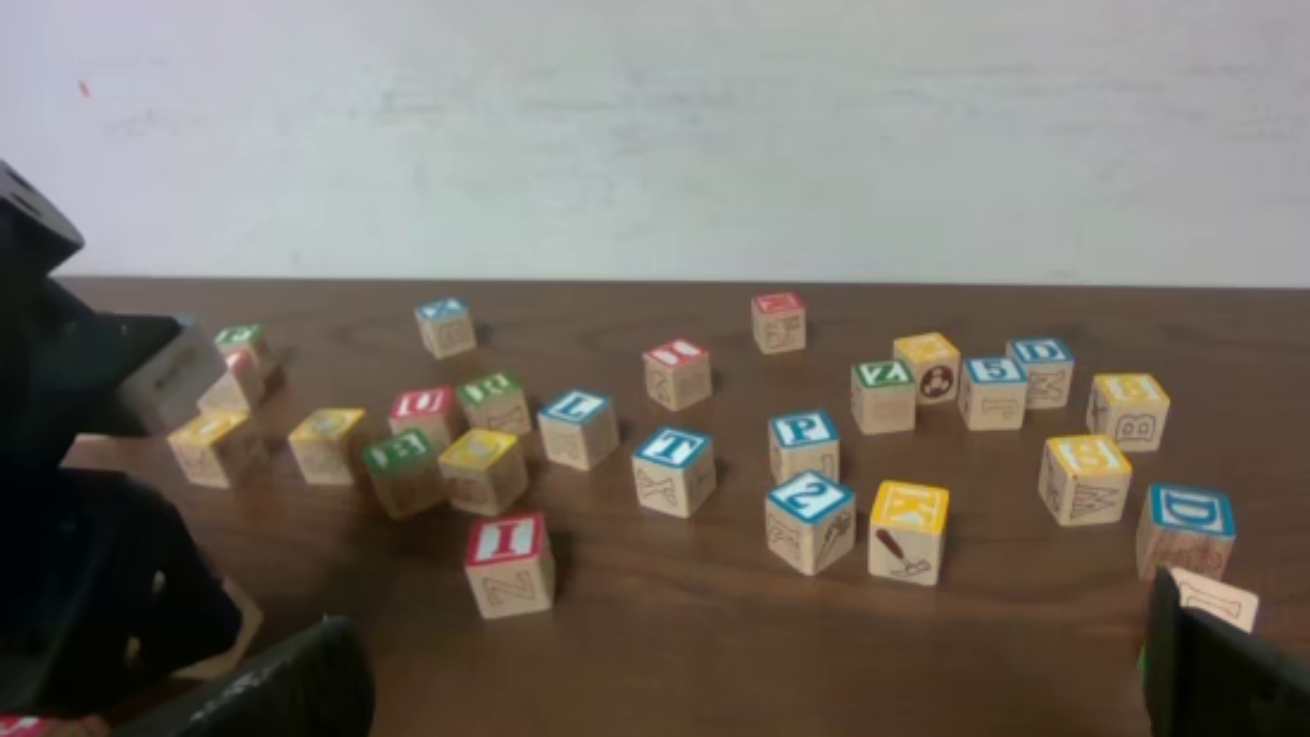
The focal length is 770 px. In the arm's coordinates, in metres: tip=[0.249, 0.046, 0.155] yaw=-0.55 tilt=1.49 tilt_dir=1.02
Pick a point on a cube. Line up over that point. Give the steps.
Cube: pixel (907, 543)
Going straight down, the gripper lands: below the picture
Offset right in the picture ≈ 0.054 m
Offset up in the picture ≈ 0.189 m
Picture right, in the arm's axes = (cos(yaw), sin(yaw)) = (cos(-0.55), sin(-0.55)) = (0.853, -0.523)
Picture up, in the arm's axes = (-sin(yaw), cos(yaw)) = (0.523, 0.853)
Move = offset right × picture right + offset up × picture up = 0.054 × (0.853, -0.523) + 0.189 × (0.523, 0.853) = (0.145, 0.133) m
New position = tip + move = (0.249, 0.046) + (0.145, 0.133) = (0.394, 0.179) m
Distance to move = √(0.145² + 0.133²) = 0.197 m
Lined up to begin with (within 0.02 m)? 0.197 ≥ 0.02, so no
